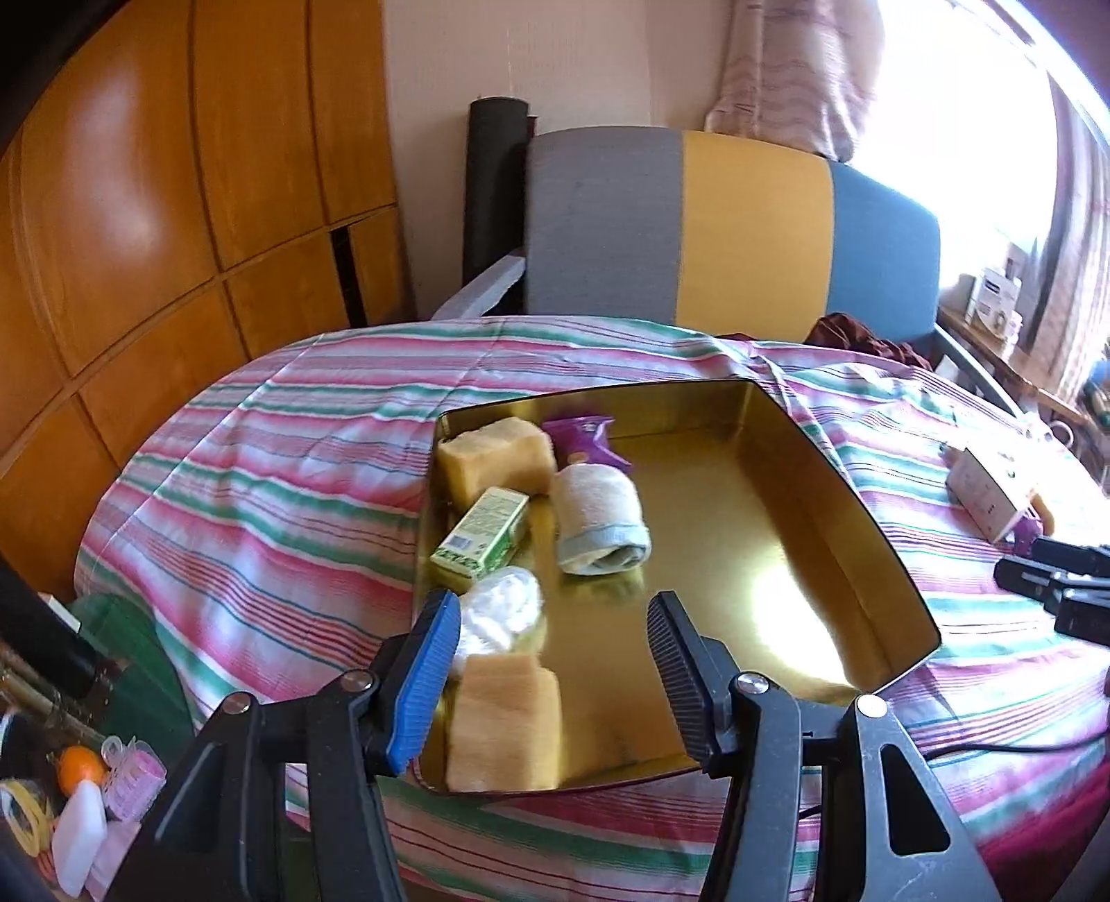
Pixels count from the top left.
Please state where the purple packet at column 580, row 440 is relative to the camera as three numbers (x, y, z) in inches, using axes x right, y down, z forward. (0.8, -1.3, 12.5)
